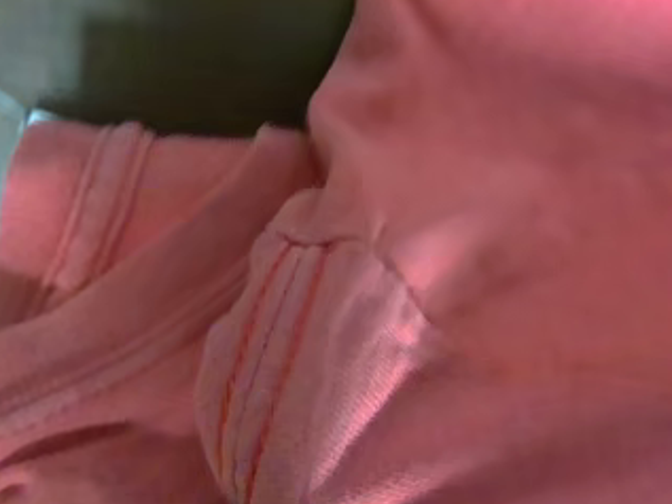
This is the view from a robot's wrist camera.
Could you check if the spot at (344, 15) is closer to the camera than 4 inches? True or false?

false

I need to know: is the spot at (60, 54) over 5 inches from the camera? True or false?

true

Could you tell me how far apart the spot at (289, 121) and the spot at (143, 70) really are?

1.5 inches

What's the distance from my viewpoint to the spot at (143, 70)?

6.8 inches

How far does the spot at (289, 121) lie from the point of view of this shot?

7.2 inches

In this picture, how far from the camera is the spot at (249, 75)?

6.9 inches

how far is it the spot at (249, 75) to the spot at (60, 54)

1.8 inches

